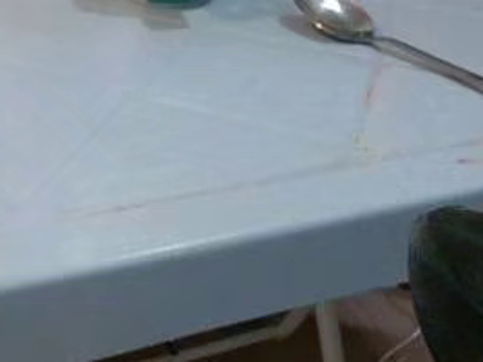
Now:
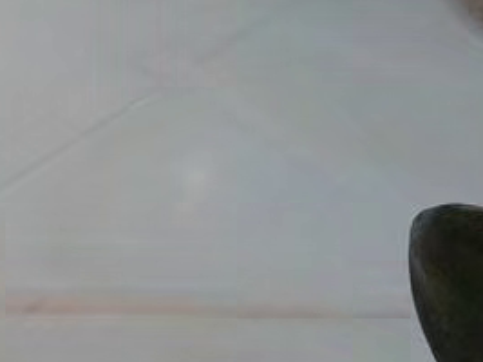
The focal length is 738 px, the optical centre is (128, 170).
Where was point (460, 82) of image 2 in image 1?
[303, 65]
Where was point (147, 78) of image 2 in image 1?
[117, 96]
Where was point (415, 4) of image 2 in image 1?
[260, 30]
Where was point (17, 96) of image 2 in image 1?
[42, 120]
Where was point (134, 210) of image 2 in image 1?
[149, 157]
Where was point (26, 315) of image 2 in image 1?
[119, 210]
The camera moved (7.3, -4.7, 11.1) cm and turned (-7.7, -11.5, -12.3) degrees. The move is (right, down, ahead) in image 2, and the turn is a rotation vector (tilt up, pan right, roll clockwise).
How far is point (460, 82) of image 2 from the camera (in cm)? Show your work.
Same point in image 1: (303, 65)
Lens distortion: small
Without the rotation = (303, 65) rotated by (7.7, 11.5, 12.3) degrees = (508, 11)
Parallax in y = 11 - 82 = -71 px
Pixels from centre = 11 - 170 = -159 px
Depth = (focal length * move down - pixels from centre * move ahead) / parallax = (738 * (-4.7) - (-159) * 11.1) / (-71) = (-3468.6 - (-1764.9)) / (-71) = -1703.7 / (-71) = 24.0 cm
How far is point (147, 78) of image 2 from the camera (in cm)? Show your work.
Same point in image 1: (117, 96)
Lens distortion: small
Without the rotation = (117, 96) rotated by (7.7, 11.5, 12.3) degrees = (295, 7)
Parallax in x = 295 - 147 = 148 px
Pixels from centre = 295 - 128 = 167 px
Depth = (focal length * move right - pixels from centre * move ahead) / parallax = (738 * 7.3 - 167 * 11.1) / 148 = (5387.4 - 1853.7) / 148 = 3533.7 / 148 = 23.9 cm
